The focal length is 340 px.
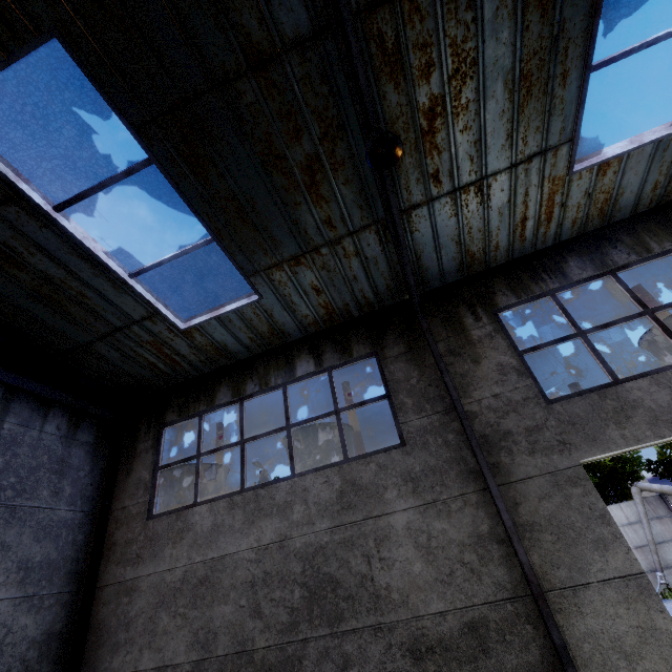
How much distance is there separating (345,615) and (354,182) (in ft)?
22.0

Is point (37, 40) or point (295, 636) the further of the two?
point (295, 636)

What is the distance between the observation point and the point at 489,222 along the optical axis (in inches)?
251

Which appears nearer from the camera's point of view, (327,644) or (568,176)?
(327,644)

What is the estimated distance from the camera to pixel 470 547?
4.93 metres

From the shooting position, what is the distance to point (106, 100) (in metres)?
4.19

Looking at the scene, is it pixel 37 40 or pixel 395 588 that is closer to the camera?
pixel 37 40

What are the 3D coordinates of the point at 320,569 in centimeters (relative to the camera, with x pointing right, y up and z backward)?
(-25, -378, -544)

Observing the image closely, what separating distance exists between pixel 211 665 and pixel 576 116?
1027 centimetres

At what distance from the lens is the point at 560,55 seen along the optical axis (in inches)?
179

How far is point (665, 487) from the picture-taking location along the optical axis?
16.5 metres

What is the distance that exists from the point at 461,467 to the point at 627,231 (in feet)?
18.7

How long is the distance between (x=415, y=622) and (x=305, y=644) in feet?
5.60

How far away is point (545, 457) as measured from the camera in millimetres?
5184

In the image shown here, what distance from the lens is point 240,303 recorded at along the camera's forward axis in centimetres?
699

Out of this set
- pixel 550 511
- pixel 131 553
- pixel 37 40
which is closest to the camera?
pixel 37 40

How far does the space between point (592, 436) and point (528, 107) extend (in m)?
5.03

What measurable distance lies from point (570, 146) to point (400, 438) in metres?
5.68

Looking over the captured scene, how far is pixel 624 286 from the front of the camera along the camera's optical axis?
6152 mm

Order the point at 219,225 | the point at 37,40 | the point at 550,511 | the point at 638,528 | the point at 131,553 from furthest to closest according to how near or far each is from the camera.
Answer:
the point at 638,528 → the point at 131,553 → the point at 219,225 → the point at 550,511 → the point at 37,40

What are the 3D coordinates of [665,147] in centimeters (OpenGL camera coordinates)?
(565, 324, -577)

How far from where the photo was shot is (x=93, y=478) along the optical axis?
747 centimetres

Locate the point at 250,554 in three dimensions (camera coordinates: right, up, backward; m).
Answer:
(-1.51, -3.86, -5.93)
